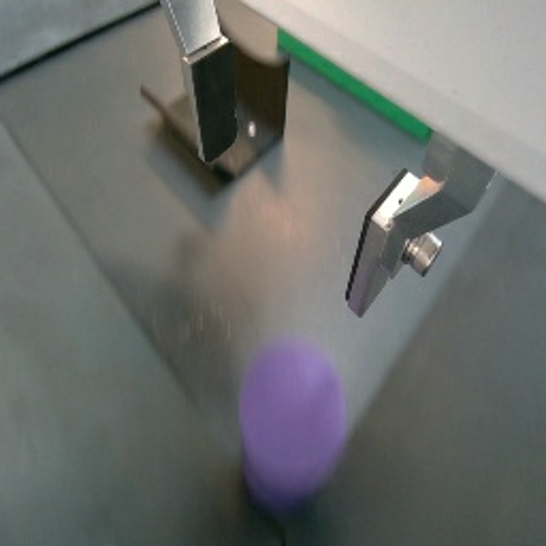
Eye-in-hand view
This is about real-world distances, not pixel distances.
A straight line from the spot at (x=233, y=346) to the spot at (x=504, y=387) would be 7 inches long.
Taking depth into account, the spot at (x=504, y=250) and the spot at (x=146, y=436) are 12 inches apart.
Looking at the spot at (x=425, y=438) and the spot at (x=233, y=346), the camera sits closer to the spot at (x=425, y=438).
